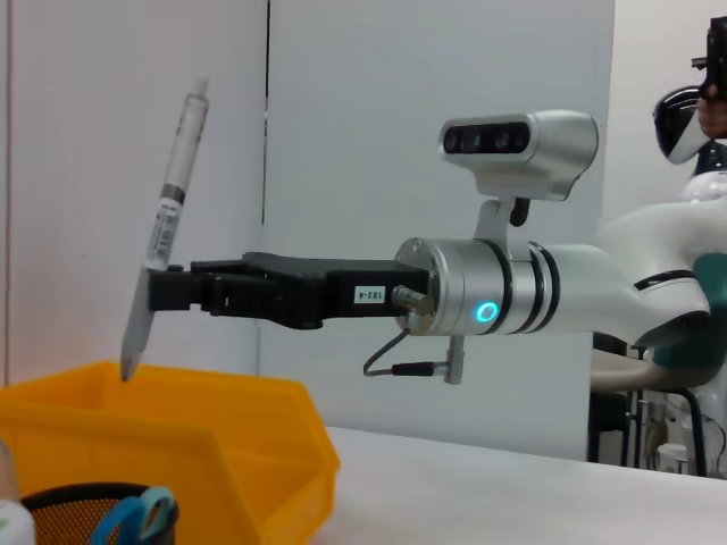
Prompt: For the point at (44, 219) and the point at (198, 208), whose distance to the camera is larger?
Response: The point at (198, 208)

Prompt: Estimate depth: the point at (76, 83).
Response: 540 millimetres

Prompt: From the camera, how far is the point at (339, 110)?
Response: 827 millimetres

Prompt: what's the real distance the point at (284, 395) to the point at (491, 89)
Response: 442 millimetres

